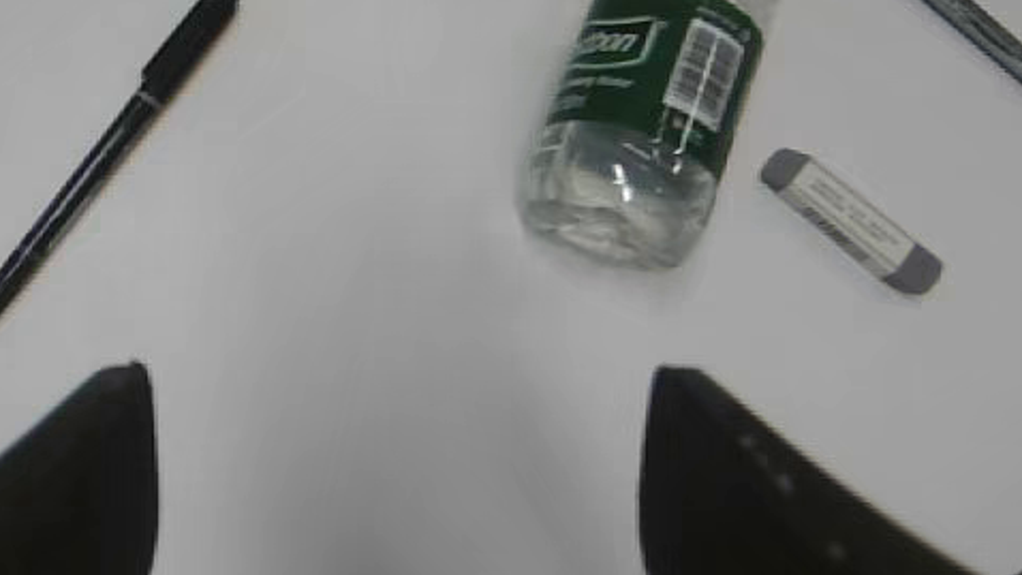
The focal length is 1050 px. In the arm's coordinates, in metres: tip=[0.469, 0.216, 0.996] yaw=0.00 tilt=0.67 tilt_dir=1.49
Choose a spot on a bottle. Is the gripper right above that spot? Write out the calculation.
Bottle: at (627, 157)
Where the gripper would land: (337, 483)
Gap right in the picture ≈ 0.085 m
Gap up in the picture ≈ 0.095 m
Picture right, in the arm's axes = (cos(yaw), sin(yaw)) = (cos(0.00), sin(0.00)) = (1.000, 0.000)
Picture up, in the arm's axes = (-sin(yaw), cos(yaw)) = (0.000, 1.000)
Move = gap right × picture right + gap up × picture up = 0.085 × (1.000, 0.000) + 0.095 × (0.000, 1.000) = (0.085, 0.095) m
Goal = tip + move = (0.469, 0.216) + (0.085, 0.095) = (0.554, 0.311) m
Length of the move = √(0.085² + 0.095²) = 0.127 m
Lined up (within 0.02 m)? 0.127 ≥ 0.02, so no
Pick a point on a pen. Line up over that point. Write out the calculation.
Pen: at (191, 39)
Where the gripper would land: (337, 483)
Gap right in the picture ≈ -0.054 m
Gap up in the picture ≈ 0.148 m
Picture right, in the arm's axes = (cos(yaw), sin(yaw)) = (cos(0.00), sin(0.00)) = (1.000, 0.000)
Picture up, in the arm's axes = (-sin(yaw), cos(yaw)) = (0.000, 1.000)
Move = gap right × picture right + gap up × picture up = -0.054 × (1.000, 0.000) + 0.148 × (0.000, 1.000) = (-0.054, 0.148) m
Goal = tip + move = (0.469, 0.216) + (-0.054, 0.148) = (0.415, 0.364) m
Length of the move = √((-0.054)² + 0.148²) = 0.158 m
Already lined up (within 0.02 m)? 0.158 ≥ 0.02, so no
